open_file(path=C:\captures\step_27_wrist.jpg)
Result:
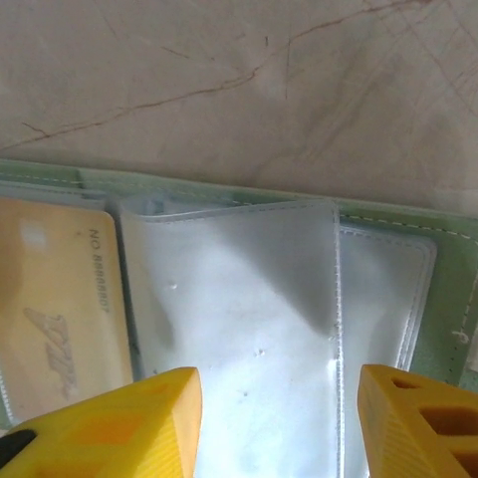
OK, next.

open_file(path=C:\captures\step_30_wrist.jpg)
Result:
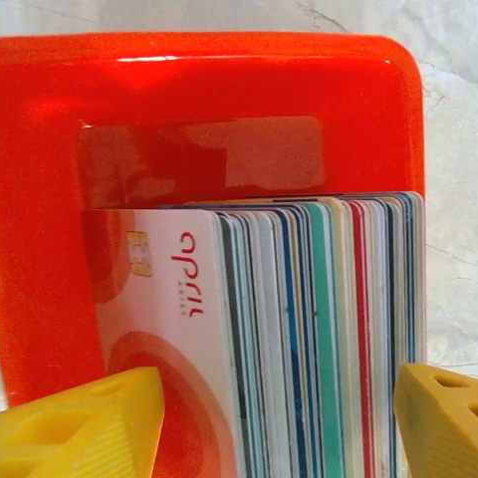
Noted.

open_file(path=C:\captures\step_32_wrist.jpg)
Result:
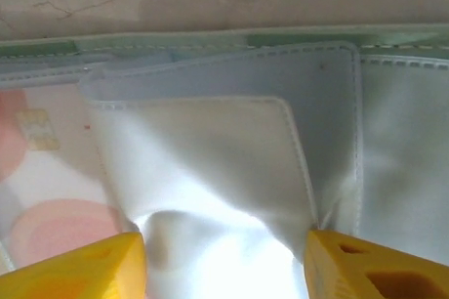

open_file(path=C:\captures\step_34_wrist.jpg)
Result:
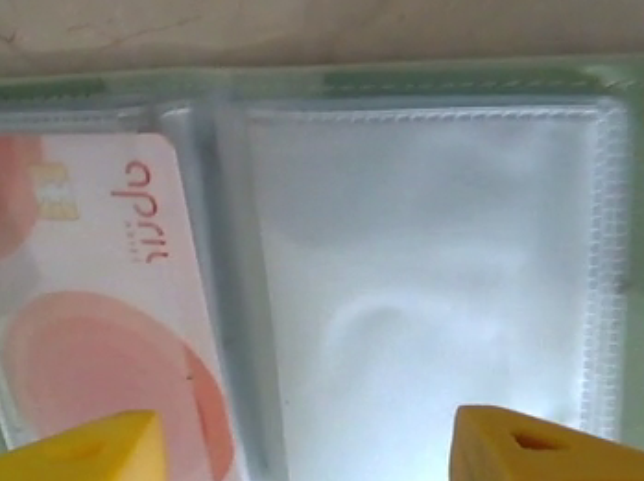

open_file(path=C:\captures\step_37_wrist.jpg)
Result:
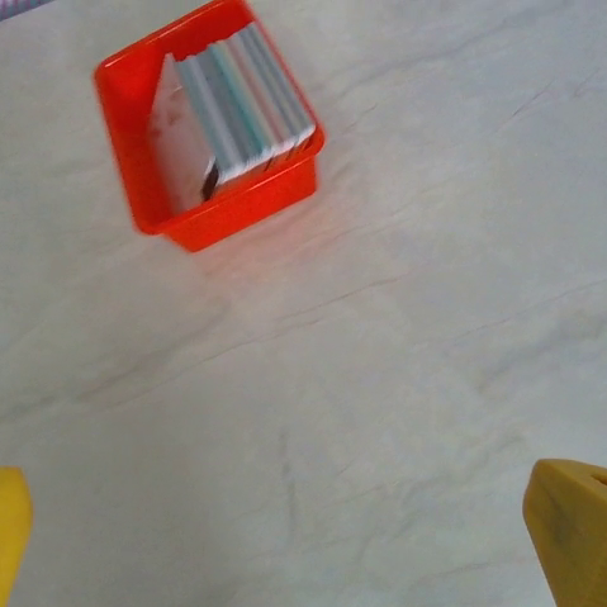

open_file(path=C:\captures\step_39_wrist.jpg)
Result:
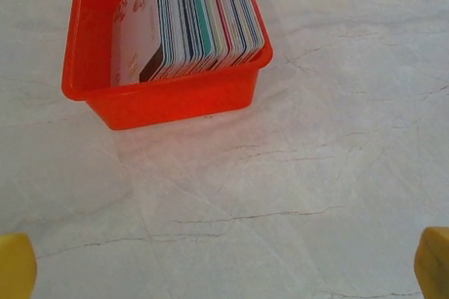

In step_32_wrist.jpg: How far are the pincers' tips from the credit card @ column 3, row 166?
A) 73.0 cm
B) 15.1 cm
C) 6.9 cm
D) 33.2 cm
C
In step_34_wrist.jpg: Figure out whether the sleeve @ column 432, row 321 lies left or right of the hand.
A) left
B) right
B
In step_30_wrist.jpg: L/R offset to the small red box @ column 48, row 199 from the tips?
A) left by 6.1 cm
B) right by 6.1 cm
A
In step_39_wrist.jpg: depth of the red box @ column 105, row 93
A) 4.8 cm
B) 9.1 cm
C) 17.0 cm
C
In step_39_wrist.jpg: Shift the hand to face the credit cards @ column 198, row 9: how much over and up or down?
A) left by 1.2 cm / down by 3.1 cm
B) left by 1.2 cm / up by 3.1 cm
B
